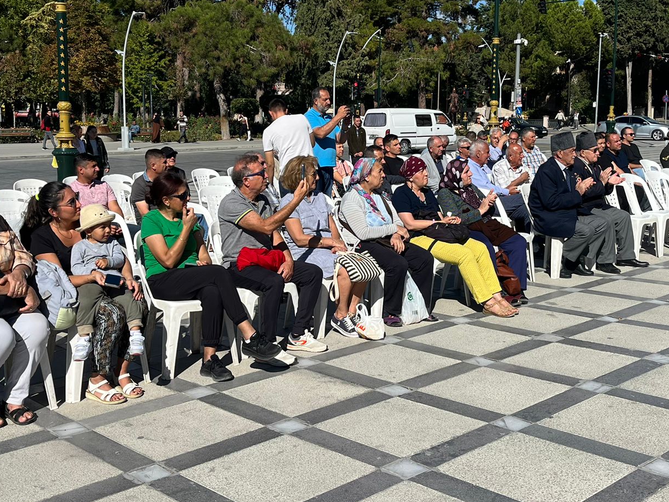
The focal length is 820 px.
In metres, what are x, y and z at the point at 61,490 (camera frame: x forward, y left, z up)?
(3.76, 1.21, -1.06)

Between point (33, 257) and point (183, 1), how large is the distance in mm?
55826

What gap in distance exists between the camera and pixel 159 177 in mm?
5314

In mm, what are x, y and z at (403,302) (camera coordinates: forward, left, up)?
(6605, -555, -405)

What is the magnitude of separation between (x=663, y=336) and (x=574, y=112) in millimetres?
67704

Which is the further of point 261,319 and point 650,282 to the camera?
point 650,282

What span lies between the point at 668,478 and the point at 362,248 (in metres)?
3.30

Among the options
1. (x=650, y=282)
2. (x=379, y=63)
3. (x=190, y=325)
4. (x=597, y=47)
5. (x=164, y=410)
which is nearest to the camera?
(x=164, y=410)

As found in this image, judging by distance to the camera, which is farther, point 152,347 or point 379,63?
point 379,63

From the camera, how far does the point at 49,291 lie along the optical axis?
476 centimetres

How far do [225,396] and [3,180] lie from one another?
1796 cm

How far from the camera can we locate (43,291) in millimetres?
4756

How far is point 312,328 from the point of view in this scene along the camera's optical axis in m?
6.19

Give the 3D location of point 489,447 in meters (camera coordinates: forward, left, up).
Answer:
(4.18, -0.77, -0.98)

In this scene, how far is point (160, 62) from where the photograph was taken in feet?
176

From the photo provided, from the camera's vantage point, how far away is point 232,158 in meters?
30.7

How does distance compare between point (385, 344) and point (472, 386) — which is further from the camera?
point (385, 344)

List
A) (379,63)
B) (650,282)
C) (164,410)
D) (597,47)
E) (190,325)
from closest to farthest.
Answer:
1. (164,410)
2. (190,325)
3. (650,282)
4. (379,63)
5. (597,47)

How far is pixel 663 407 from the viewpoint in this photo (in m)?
4.70

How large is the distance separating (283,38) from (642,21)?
3225cm

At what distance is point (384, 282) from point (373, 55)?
5471 cm

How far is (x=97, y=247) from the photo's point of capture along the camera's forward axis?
5.07 metres

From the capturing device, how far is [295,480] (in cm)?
383
